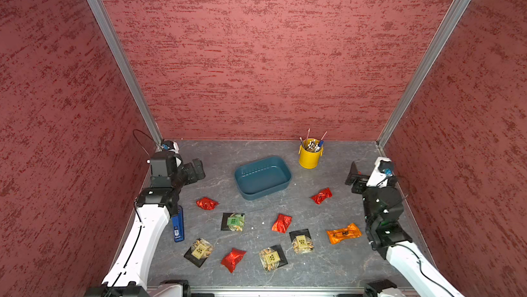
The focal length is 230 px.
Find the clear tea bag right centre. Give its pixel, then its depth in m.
(302, 242), 0.889 m
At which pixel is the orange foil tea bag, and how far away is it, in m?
(334, 236), 0.883 m
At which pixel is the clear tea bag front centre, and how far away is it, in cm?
(270, 259), 85.1 cm
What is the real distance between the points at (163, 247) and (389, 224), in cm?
77.1
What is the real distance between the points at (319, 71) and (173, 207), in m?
0.775
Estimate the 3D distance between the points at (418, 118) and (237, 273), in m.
0.967
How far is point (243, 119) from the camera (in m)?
1.166
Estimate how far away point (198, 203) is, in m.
0.961
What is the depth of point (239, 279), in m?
0.812
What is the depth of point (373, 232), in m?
0.608
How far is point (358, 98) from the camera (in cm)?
106.6
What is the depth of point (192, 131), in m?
1.218
